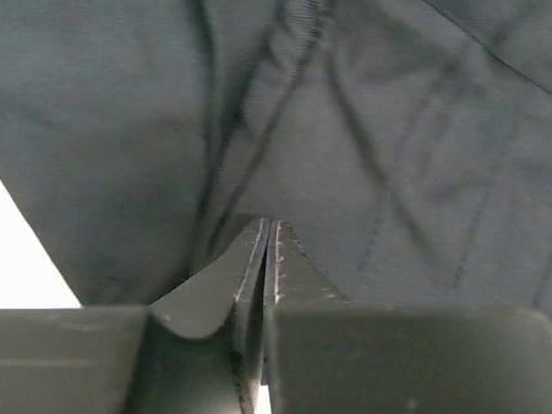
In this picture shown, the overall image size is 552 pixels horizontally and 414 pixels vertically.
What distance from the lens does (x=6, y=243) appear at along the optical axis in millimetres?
178

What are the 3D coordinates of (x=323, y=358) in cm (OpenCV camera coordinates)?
(0.3, 1.0, 3.2)

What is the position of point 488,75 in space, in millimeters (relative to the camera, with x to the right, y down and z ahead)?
(84, -52, 184)

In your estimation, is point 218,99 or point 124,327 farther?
point 218,99

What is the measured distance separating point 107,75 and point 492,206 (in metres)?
0.157

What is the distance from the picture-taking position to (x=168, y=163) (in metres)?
0.174

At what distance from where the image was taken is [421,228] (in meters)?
0.190

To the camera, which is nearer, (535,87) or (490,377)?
(490,377)

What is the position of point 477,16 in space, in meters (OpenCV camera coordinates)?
(0.078, -0.073, 0.178)

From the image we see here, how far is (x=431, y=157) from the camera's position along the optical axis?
0.187 m

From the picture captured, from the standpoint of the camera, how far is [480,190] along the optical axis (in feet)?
0.631

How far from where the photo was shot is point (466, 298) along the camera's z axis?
0.196 metres

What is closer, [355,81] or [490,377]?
[490,377]

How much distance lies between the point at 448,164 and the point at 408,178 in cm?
1.8

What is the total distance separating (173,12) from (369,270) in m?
0.120

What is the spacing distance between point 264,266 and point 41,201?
0.102m

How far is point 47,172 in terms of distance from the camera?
169 mm

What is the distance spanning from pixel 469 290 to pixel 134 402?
0.605 feet

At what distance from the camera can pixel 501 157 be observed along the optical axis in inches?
7.56

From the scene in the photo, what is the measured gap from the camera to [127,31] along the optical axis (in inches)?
6.44
